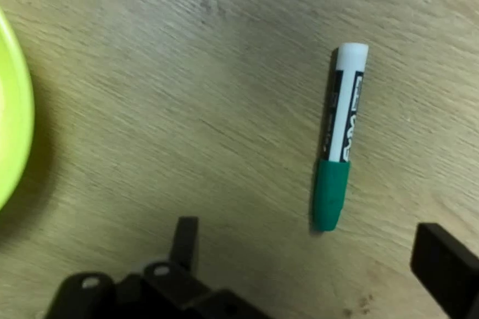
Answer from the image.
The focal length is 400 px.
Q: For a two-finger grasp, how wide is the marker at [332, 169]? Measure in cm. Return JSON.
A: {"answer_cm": 1.8}
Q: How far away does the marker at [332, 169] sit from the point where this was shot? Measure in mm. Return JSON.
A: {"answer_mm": 279}
